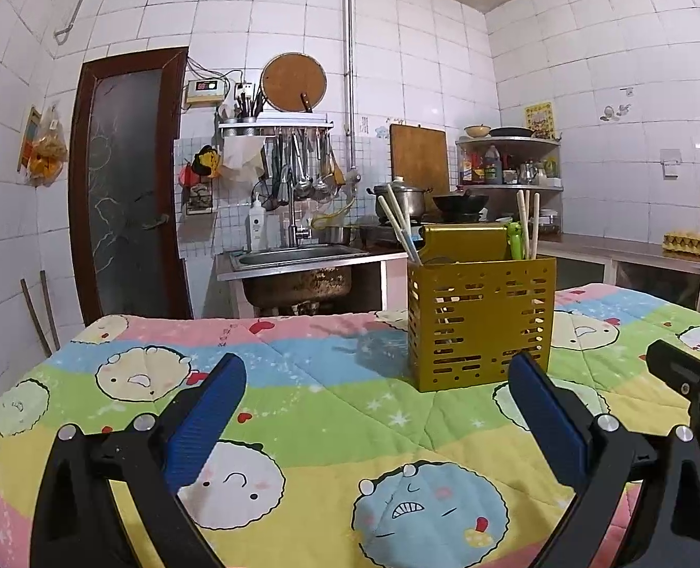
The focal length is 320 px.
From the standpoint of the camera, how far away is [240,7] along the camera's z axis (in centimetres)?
122.1

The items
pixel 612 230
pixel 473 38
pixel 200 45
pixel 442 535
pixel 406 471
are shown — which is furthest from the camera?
pixel 473 38

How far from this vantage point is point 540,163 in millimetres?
1797

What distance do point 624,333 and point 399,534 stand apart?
1.310ft

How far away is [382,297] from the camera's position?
1270mm

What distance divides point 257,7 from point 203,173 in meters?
1.090

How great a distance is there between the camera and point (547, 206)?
6.211 ft

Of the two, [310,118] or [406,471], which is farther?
[310,118]

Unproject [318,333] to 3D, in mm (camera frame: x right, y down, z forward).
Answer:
(-44, 69, 449)

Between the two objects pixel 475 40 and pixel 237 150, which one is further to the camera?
pixel 475 40

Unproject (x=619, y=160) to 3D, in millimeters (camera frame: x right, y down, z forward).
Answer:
(1626, -731, 1314)

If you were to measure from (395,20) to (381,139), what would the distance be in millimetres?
938

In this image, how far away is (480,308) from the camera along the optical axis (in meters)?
0.289

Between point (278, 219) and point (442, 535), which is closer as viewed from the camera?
point (442, 535)

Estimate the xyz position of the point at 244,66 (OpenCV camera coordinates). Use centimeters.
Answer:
(-58.3, -112.6, 133.4)

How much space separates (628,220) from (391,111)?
162.6cm

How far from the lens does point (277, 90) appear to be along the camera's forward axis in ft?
4.674

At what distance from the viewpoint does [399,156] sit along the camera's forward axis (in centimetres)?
178.0

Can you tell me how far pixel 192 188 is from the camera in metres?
1.244

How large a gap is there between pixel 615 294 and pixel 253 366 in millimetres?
630

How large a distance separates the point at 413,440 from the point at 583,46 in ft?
8.108

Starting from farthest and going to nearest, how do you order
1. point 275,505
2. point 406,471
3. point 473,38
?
point 473,38 → point 406,471 → point 275,505

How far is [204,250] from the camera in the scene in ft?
4.842
